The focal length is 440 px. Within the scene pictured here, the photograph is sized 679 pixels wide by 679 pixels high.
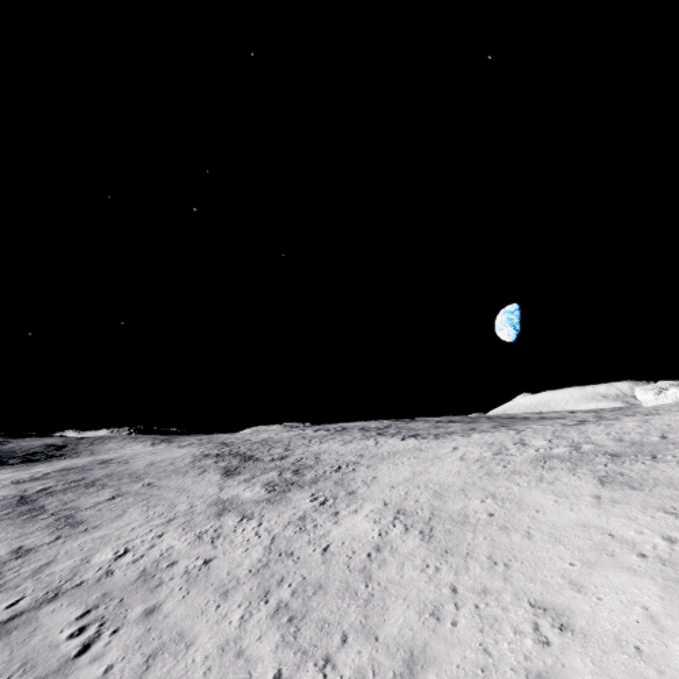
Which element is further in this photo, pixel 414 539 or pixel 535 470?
pixel 535 470

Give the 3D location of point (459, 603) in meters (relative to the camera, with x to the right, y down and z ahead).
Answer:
(2.91, 6.47, 10.19)

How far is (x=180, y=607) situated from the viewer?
513 inches

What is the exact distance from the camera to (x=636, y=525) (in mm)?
11613

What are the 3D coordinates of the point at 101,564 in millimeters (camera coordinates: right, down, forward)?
(-9722, 9337, 17746)

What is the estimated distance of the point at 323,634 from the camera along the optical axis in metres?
10.2

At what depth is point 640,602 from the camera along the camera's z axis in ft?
28.0

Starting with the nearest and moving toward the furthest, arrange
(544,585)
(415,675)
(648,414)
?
(415,675), (544,585), (648,414)

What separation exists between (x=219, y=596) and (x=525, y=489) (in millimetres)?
11899

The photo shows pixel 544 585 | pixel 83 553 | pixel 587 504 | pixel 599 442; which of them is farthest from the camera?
pixel 599 442

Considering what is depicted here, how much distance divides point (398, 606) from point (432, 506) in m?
7.16

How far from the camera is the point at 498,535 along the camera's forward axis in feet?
43.5

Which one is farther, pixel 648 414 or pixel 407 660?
pixel 648 414

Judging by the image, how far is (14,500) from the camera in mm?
32261

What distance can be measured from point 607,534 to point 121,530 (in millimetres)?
21734

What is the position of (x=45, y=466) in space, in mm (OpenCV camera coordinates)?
(-41088, 18251, 61602)

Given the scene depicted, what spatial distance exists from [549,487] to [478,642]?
30.7 ft

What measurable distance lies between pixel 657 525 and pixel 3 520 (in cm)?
3345

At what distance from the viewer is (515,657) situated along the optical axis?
7.98 metres

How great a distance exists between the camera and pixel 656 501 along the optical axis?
1273 cm

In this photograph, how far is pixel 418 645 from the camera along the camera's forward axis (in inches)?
355

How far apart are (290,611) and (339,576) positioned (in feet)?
6.55

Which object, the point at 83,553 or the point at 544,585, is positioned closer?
the point at 544,585
